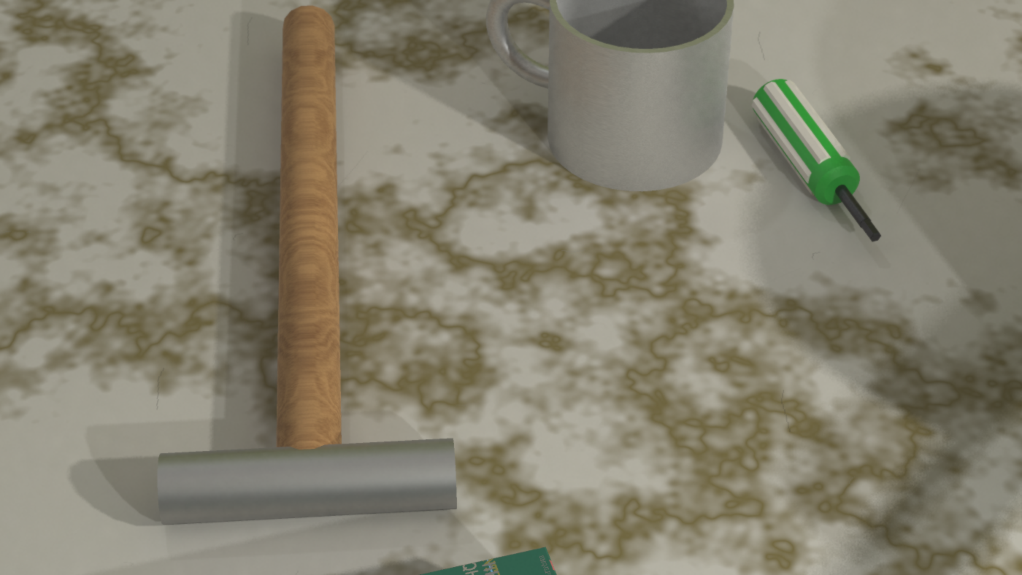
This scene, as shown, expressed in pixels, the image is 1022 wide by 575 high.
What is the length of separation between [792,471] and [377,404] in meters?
0.166

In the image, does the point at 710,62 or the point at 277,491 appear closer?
the point at 277,491

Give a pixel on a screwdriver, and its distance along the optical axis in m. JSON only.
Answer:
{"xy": [810, 148], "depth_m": 0.926}

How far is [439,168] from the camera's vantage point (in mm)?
951

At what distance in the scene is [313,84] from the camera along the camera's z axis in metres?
0.956

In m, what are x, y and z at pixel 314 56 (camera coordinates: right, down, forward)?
(-0.091, -0.107, 0.973)

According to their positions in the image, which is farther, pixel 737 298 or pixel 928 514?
pixel 737 298

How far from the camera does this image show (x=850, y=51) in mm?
1019

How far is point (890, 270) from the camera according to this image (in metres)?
0.898

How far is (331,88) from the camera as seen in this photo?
96.4cm

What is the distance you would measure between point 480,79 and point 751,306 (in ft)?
0.652

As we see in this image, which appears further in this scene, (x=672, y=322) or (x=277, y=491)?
(x=672, y=322)

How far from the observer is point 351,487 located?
776mm

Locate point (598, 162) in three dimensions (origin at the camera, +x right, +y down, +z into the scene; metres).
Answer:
(0.039, -0.056, 0.933)

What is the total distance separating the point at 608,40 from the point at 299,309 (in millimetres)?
224

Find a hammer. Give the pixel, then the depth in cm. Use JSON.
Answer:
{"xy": [307, 348], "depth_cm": 82.5}

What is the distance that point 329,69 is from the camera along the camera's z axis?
973 millimetres

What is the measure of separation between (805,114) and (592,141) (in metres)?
0.099

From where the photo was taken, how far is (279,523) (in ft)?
2.592
